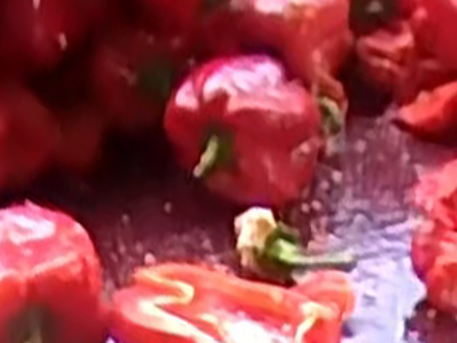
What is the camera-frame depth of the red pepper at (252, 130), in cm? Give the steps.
Opposite edges: (164, 130), (321, 130)
True size across the line of sight ≈ 10.5 cm
Size in the image = 321 − 164 = 157 px
Focal length ≈ 1230 px
Depth = focal length × true size ÷ size in the image = 1230 × 10.5 ÷ 157 = 82.3 cm
